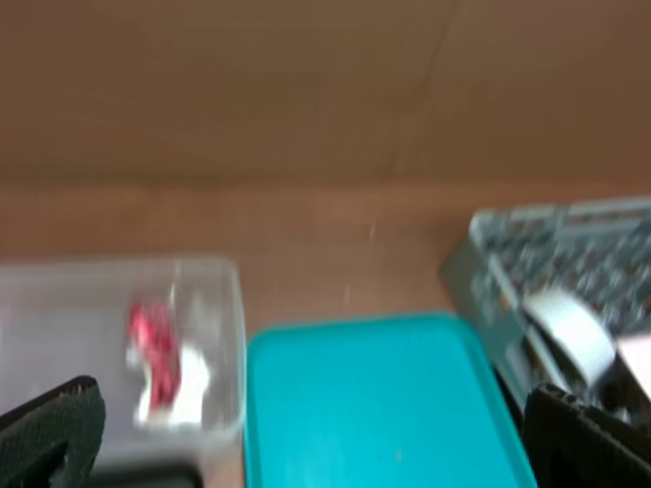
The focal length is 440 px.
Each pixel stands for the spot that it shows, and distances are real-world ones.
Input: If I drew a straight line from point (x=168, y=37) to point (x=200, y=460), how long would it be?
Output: 45.2 centimetres
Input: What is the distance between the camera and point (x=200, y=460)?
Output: 43.1 centimetres
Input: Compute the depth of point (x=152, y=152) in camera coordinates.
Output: 60.8 centimetres
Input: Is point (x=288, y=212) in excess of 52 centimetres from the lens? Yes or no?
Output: Yes
